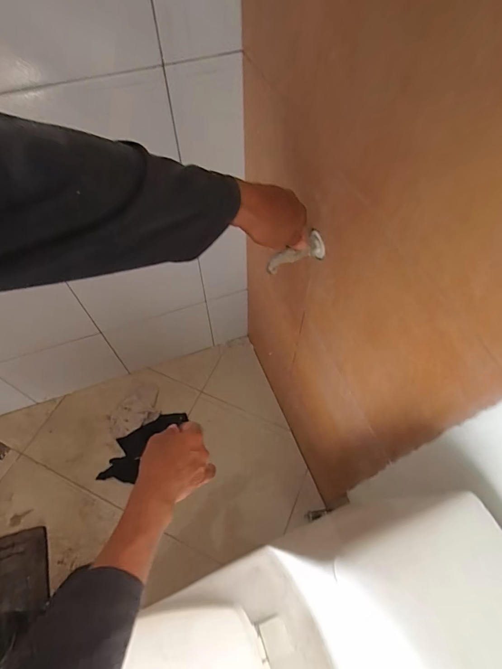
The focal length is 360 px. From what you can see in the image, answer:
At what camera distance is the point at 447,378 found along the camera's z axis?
0.351 metres

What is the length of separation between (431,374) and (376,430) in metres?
0.202

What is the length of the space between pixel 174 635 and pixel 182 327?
30.32 inches

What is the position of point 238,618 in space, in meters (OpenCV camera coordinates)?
(-0.019, 0.429, 0.548)

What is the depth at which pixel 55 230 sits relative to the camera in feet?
0.881

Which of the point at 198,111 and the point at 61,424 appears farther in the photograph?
the point at 61,424

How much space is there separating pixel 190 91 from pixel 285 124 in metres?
0.162

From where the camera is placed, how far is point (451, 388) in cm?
35.0

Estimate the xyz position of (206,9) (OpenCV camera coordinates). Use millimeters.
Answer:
(-60, -430, 481)

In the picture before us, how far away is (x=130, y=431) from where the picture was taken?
118.3 cm

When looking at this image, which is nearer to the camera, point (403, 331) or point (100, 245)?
point (100, 245)

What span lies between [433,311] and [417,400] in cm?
12.3

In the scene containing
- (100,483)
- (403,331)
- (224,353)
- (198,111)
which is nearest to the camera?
(403,331)

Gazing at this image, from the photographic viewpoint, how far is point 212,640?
54.3 centimetres

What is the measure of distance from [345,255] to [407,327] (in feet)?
0.436

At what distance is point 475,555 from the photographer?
0.299 metres

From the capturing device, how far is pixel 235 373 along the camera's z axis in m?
1.281

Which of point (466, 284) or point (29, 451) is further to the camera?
point (29, 451)

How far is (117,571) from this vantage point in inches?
13.08

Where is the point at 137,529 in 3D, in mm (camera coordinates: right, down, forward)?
(-115, 196, 366)

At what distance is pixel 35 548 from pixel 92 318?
665 millimetres

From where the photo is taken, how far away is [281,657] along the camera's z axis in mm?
554

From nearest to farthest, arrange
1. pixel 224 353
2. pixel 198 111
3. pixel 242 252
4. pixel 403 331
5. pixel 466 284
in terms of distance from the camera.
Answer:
pixel 466 284 < pixel 403 331 < pixel 198 111 < pixel 242 252 < pixel 224 353
